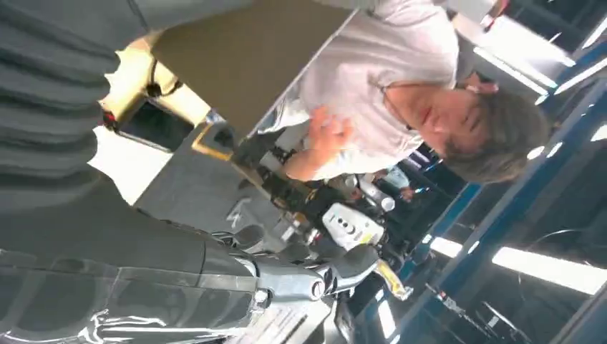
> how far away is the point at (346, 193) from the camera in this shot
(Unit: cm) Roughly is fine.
In camera coordinates, the point at (346, 193) has a depth of 231 centimetres.
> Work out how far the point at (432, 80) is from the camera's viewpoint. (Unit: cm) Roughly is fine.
Looking through the camera, the point at (432, 80) is about 69 centimetres away.
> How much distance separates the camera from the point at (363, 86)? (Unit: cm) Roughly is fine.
The camera is separated from the point at (363, 86) by 73 centimetres.
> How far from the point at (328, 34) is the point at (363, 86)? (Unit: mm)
The point at (363, 86) and the point at (328, 34) sit about 426 millimetres from each other.
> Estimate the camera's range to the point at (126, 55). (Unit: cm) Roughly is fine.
The range from the camera to the point at (126, 55) is 42 centimetres.
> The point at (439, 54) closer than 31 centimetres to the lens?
No.
